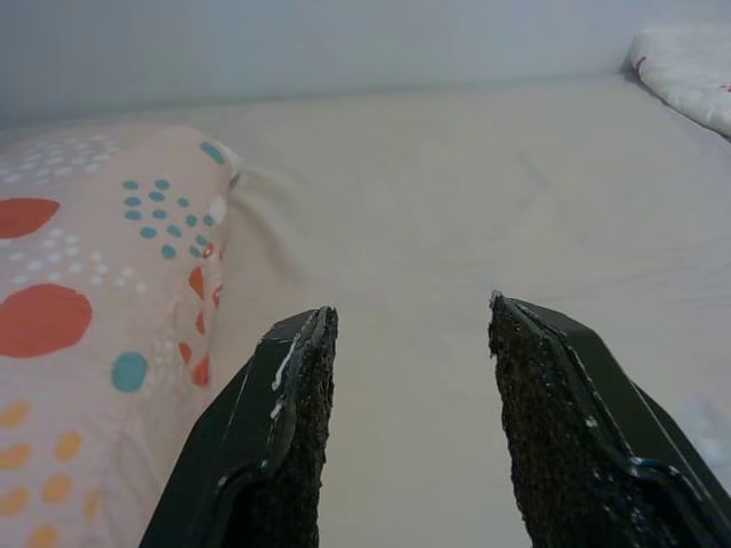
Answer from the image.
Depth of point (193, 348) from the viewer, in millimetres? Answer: ~410 millimetres.
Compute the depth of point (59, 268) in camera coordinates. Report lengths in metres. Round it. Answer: ~0.35 metres.
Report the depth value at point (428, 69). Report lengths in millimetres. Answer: ~931 millimetres.
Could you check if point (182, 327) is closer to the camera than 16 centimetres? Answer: No.
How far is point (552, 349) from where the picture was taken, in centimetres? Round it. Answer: ~8 centimetres.
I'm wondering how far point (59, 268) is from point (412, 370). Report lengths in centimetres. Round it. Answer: ~32 centimetres.
